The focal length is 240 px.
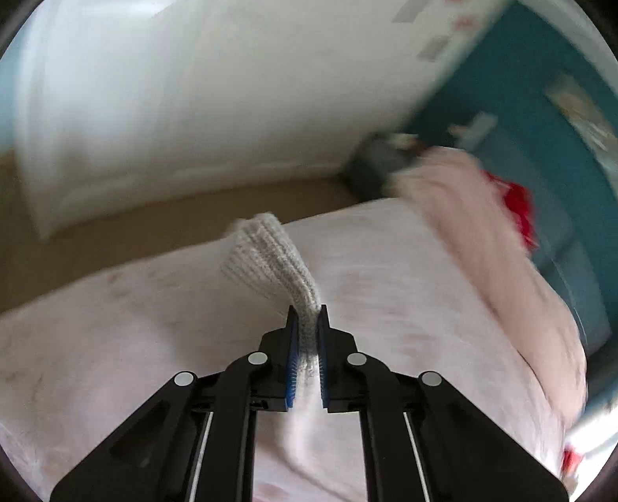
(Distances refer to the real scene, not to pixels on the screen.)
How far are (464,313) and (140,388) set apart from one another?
0.55 meters

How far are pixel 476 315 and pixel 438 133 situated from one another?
1395 mm

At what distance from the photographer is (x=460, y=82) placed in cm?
112.4

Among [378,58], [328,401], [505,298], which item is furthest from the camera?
[378,58]

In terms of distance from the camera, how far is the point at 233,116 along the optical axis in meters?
0.73

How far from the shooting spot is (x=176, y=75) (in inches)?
18.63

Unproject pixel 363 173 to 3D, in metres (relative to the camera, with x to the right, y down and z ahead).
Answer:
(0.327, -0.458, 1.373)

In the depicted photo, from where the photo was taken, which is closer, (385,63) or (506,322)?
(506,322)

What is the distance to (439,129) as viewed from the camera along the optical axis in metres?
1.34

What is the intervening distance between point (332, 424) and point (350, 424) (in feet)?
0.06

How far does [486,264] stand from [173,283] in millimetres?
730

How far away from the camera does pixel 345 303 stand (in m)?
0.27

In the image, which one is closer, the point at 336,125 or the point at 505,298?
the point at 505,298

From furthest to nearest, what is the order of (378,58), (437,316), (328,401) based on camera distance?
(378,58) → (437,316) → (328,401)

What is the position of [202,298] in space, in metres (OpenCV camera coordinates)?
(-0.088, 0.039, 0.186)

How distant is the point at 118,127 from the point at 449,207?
0.99 metres

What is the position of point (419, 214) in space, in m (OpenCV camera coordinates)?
(0.316, -0.103, 0.641)

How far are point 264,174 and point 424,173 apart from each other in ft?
2.33

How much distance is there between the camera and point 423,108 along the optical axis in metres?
1.36

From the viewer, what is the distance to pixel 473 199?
62.3 centimetres

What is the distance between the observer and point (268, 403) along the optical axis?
0.223 ft

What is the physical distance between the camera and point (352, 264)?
0.32 meters

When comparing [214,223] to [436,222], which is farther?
[214,223]
